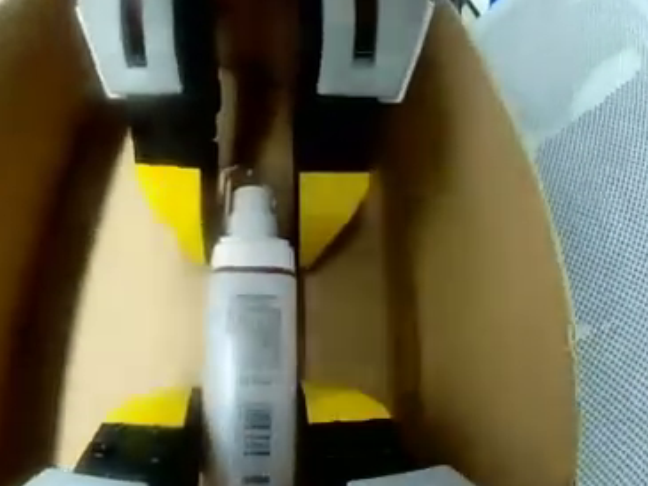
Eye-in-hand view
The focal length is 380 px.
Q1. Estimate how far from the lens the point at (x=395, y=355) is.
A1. 13.9 centimetres

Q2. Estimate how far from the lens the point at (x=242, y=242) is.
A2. 11.7 centimetres

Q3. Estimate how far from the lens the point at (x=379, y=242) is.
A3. 16.1 centimetres

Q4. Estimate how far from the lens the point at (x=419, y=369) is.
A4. 12.4 centimetres

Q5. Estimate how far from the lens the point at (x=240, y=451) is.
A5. 8.9 centimetres

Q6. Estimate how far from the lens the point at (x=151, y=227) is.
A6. 13.8 centimetres

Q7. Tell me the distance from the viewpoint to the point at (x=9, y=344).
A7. 9.1 centimetres

